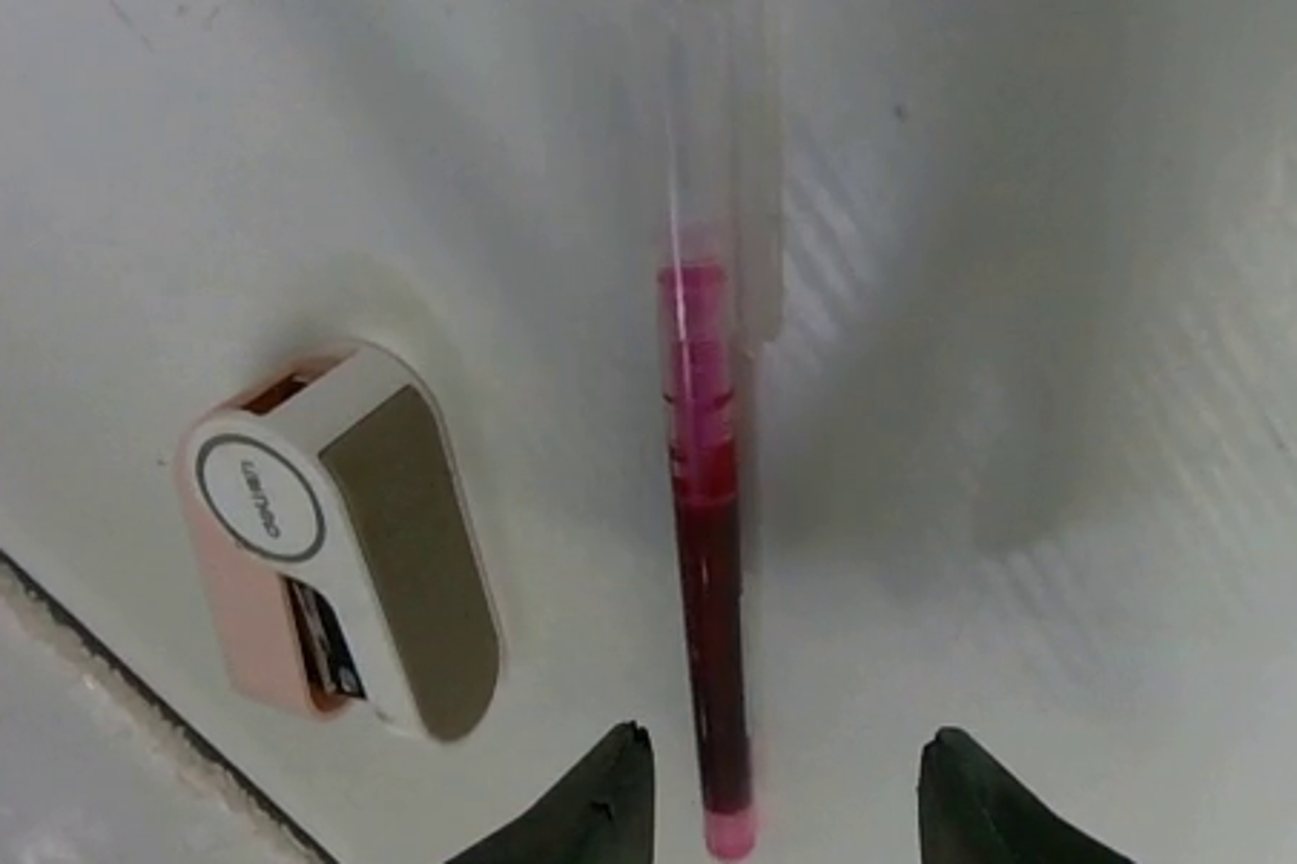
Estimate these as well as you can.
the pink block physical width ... 0.04 meters
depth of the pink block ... 0.16 meters
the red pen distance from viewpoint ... 0.17 meters
